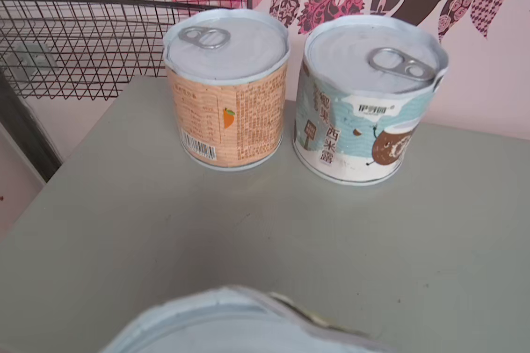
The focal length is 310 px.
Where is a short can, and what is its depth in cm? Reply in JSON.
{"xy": [374, 65], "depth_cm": 16.4}
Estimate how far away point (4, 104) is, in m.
0.466
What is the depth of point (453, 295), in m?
0.155
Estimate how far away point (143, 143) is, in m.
0.225
